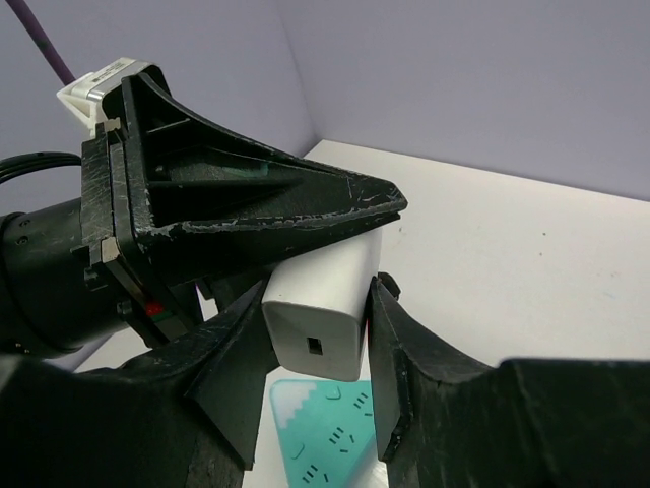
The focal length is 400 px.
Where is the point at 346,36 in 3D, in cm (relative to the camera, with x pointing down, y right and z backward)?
(-32.9, 2.2, -63.5)

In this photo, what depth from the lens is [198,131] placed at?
0.15 meters

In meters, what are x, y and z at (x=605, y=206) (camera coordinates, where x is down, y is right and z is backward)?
(-0.049, 0.379, -0.548)

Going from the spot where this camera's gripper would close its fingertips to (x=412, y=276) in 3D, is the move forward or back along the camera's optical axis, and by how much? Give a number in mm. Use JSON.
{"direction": "forward", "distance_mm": 401}

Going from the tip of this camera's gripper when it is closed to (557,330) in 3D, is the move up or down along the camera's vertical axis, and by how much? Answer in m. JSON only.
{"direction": "down", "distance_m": 0.082}

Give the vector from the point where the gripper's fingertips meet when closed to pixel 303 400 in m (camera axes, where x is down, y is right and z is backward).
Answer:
(0.147, -0.026, -0.269)

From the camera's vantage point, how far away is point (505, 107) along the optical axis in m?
0.56

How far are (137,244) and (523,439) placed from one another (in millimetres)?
102

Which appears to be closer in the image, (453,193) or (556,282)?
(556,282)

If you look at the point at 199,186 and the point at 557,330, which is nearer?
the point at 199,186

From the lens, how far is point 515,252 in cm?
53.5

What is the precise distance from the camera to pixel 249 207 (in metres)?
0.13

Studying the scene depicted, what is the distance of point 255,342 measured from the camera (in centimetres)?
9.0

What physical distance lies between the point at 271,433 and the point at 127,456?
64 millimetres

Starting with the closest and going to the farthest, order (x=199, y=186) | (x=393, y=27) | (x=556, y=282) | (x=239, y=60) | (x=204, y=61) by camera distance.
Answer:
(x=199, y=186)
(x=556, y=282)
(x=393, y=27)
(x=204, y=61)
(x=239, y=60)

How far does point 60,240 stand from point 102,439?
0.13 m

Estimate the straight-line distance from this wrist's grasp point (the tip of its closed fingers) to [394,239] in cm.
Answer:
47.0

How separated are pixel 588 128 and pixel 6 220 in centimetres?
60.2

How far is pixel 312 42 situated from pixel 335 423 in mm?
603

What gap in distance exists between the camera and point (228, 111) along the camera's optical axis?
687 mm

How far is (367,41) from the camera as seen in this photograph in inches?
24.41

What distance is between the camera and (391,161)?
0.75 m

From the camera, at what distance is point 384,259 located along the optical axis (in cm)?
58.4

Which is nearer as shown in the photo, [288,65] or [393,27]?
[393,27]

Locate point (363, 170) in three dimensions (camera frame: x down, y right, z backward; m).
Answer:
(-0.134, 0.056, -0.749)

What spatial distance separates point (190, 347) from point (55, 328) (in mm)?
90

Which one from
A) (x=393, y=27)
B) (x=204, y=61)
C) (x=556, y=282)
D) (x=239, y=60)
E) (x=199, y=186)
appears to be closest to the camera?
(x=199, y=186)
